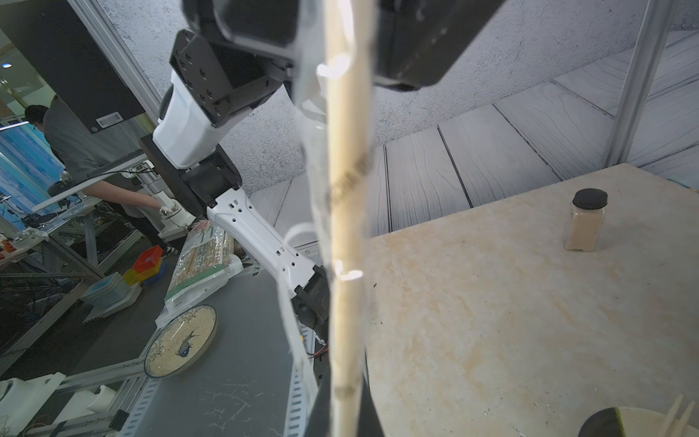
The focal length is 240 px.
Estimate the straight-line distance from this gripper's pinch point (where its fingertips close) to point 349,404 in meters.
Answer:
0.035

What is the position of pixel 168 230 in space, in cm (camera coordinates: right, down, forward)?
(-78.1, -0.9, 108.3)

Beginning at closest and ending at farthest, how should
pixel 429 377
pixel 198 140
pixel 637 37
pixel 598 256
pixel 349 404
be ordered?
pixel 349 404 < pixel 198 140 < pixel 429 377 < pixel 598 256 < pixel 637 37

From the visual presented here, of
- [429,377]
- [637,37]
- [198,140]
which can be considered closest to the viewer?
[198,140]

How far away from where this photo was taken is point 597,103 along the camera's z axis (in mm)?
552

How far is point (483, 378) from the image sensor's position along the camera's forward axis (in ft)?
1.185

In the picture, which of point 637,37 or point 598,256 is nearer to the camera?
point 598,256

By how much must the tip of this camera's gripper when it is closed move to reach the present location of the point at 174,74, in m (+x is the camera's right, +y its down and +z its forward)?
(-0.165, -0.193, 0.141)

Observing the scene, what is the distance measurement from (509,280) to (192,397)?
651 millimetres

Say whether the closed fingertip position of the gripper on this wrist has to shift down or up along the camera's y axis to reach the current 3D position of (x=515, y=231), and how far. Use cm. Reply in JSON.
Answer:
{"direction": "up", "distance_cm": 5.3}

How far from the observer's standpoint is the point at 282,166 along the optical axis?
0.621 metres

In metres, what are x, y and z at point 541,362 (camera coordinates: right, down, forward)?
(0.285, 0.174, 0.353)

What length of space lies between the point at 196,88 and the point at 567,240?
0.618m

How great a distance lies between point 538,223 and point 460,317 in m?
0.281

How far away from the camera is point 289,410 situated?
0.411 meters

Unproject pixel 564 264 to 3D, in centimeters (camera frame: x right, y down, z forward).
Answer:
(40.1, 5.4, 44.7)

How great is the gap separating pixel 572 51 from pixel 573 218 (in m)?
0.335

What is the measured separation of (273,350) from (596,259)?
62.6 centimetres

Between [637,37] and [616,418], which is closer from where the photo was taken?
[616,418]

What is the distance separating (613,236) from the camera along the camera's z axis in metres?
0.456

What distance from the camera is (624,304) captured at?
373mm

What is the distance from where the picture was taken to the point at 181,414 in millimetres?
467

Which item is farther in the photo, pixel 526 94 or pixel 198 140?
pixel 526 94

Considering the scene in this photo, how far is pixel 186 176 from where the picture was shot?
33.9 cm

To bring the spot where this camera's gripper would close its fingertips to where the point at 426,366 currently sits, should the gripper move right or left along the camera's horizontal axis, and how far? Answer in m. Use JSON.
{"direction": "right", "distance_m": 0.132}

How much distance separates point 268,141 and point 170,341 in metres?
0.506

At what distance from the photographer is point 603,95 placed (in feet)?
1.783
